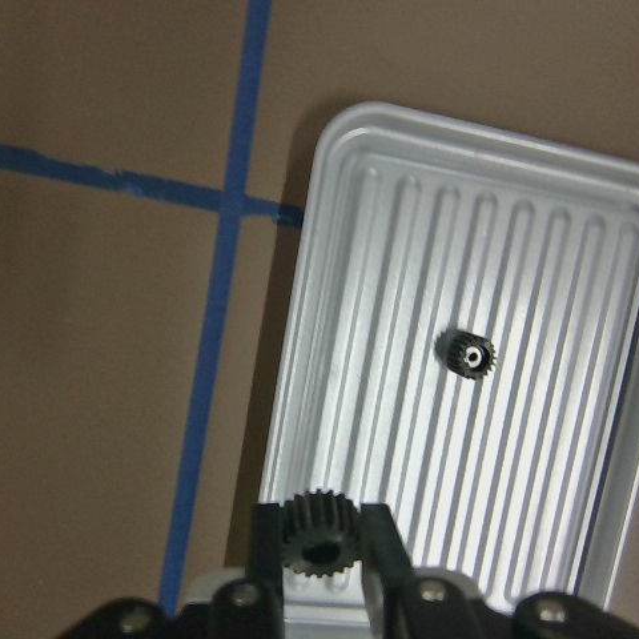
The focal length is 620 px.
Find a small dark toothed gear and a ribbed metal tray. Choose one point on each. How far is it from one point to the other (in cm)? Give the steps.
Small dark toothed gear: at (320, 519), depth ≈ 15.3 cm
Ribbed metal tray: at (547, 249), depth ≈ 33.9 cm
Difference in the image plane ≈ 16.4 cm
Depth difference = 33.9 - 15.3 = 18.6 cm
Straight-line distance = √(difference in the image plane² + depth difference²) = √(16.4² + 18.6²) = 24.8 cm
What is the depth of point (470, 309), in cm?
33.5
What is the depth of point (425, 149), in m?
0.320
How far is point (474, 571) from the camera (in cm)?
35.2
